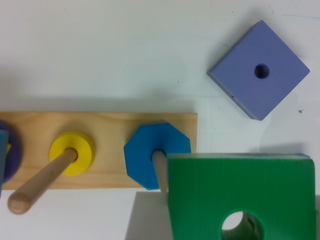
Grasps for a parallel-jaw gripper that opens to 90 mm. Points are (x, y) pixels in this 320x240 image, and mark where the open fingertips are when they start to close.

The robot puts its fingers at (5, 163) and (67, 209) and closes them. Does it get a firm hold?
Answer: Yes

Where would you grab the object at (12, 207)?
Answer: [[4, 178], [44, 217]]

